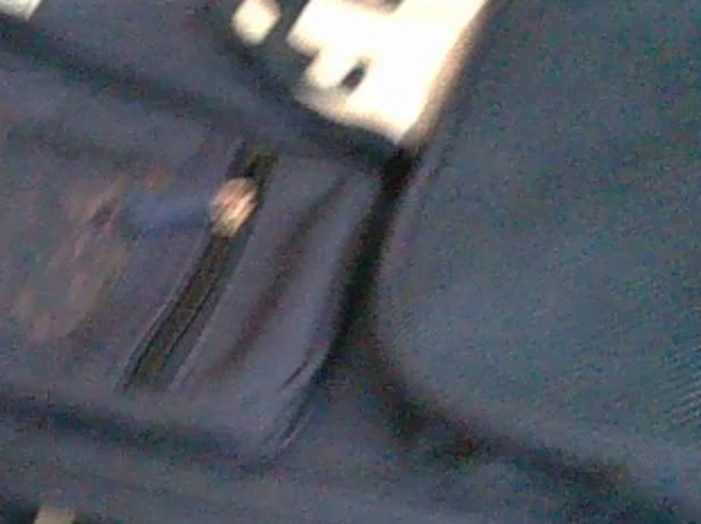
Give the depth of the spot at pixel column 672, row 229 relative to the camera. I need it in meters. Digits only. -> 0.269
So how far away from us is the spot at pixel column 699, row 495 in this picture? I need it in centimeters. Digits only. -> 19.6
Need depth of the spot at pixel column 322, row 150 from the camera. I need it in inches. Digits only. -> 11.7
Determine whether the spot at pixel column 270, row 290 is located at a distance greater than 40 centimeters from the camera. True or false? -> False.
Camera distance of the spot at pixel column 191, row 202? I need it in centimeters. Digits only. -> 27.1
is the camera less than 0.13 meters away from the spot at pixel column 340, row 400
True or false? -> False.
